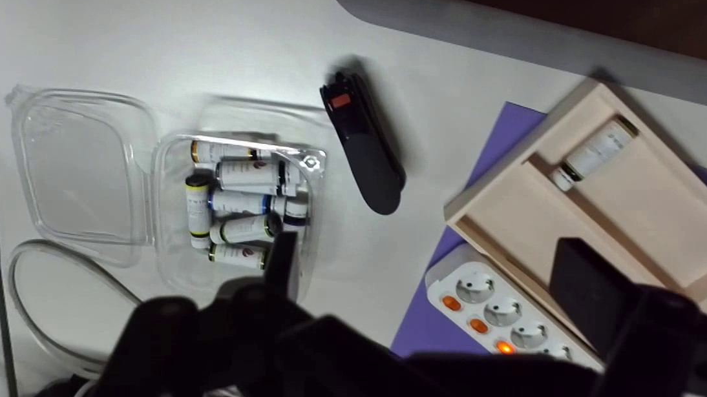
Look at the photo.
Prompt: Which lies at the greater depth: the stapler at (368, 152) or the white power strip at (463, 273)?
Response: The white power strip is the farther one.

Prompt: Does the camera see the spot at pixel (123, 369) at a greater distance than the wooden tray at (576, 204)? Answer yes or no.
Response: no

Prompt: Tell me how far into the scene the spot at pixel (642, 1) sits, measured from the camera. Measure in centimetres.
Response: Estimated at 40.1 centimetres.

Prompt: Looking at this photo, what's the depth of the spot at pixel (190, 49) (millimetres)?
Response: The depth is 430 millimetres.

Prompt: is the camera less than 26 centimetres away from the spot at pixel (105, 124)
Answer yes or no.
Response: no

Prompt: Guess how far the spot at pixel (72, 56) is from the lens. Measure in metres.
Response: Roughly 0.438 metres from the viewpoint.

